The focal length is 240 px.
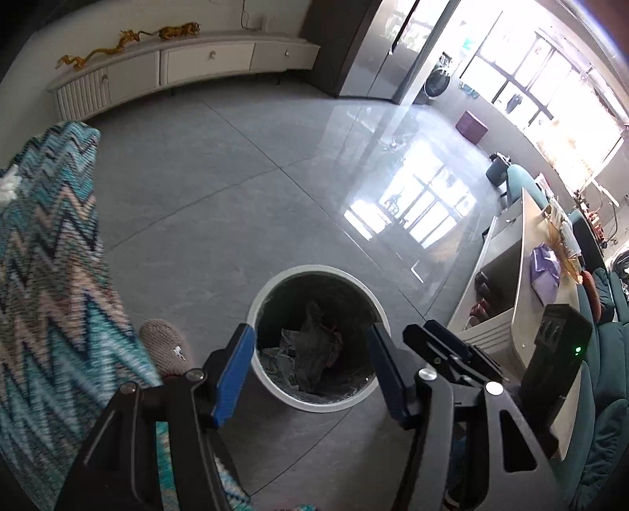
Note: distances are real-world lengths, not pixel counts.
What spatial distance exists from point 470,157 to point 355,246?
2264 mm

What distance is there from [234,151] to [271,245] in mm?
487

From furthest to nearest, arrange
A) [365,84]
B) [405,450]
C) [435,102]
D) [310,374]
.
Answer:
1. [435,102]
2. [365,84]
3. [405,450]
4. [310,374]

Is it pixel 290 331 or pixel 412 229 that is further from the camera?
pixel 412 229

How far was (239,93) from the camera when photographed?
1196 millimetres

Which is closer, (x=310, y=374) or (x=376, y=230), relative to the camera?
(x=310, y=374)

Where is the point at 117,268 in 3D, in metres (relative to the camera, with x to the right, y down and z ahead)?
(-0.559, 0.009, 0.533)

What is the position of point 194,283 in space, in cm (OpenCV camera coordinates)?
(-31.5, 4.9, 59.5)

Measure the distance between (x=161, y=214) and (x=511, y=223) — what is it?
1.375 meters

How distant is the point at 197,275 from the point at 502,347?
0.741 metres

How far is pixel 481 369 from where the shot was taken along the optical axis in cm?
17.0

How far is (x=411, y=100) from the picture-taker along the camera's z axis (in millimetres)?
2047

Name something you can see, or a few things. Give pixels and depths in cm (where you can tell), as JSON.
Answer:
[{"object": "grey tiled floor", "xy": [205, 204], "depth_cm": 72.7}, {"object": "trash", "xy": [310, 349], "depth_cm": 48.6}, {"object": "bright windows", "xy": [550, 86]}, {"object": "teal sofa", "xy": [606, 393]}, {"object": "beige slipper", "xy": [165, 346], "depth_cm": 43.7}, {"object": "zigzag blue cloth", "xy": [51, 275]}]

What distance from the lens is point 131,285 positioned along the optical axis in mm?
528

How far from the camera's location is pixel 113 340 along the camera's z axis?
11.5 cm

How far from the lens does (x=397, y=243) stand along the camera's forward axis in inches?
35.40

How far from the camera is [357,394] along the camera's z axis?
32.9 centimetres

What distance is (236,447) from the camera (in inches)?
16.75
